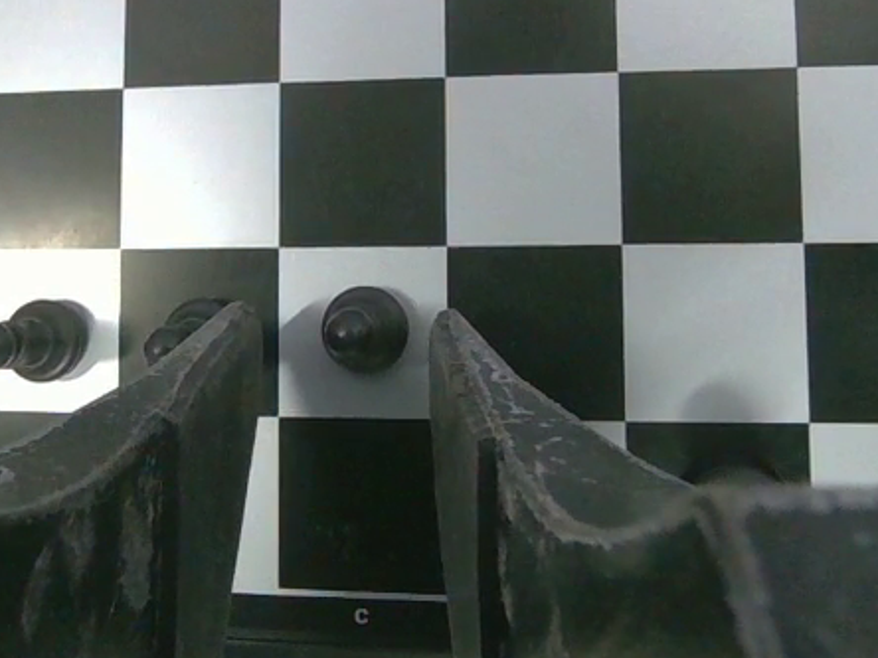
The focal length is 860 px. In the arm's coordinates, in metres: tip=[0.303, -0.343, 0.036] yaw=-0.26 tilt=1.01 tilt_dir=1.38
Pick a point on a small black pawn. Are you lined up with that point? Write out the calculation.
Small black pawn: at (364, 321)
Spot straight below the gripper: (345, 326)
Offset right in the picture ~ 0.003 m
Offset up in the picture ~ 0.001 m
Picture right, in the arm's axes = (cos(yaw), sin(yaw)) = (cos(-0.26), sin(-0.26)) = (0.966, -0.257)
Picture up, in the arm's axes = (-sin(yaw), cos(yaw)) = (0.257, 0.966)
Move = offset right * picture right + offset up * picture up = 0.003 * (0.966, -0.257) + 0.001 * (0.257, 0.966) = (0.003, 0.000) m
New position = tip + move = (0.303, -0.343) + (0.003, 0.000) = (0.306, -0.343) m
Length of the move = sqrt(0.003**2 + 0.000**2) = 0.003 m
Lined up (within 0.02 m)? 0.003 < 0.02, so yes
